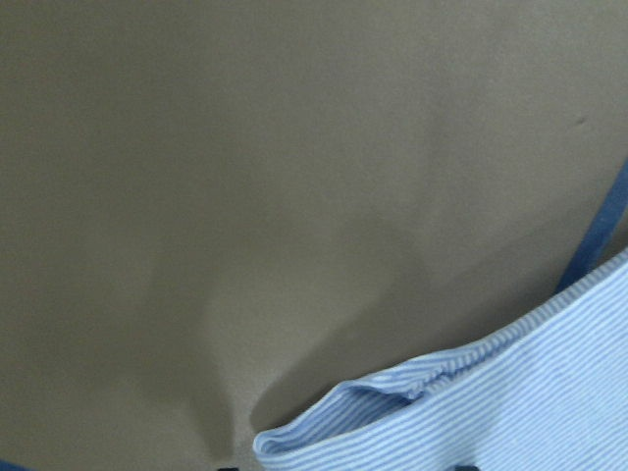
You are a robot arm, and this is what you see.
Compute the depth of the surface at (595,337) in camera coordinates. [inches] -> 6.3 in
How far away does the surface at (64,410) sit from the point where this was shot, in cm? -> 14.8 cm
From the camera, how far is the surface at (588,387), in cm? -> 16.2 cm
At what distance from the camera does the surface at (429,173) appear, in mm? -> 151 mm
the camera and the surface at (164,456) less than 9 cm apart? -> no
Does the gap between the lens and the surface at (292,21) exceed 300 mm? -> no
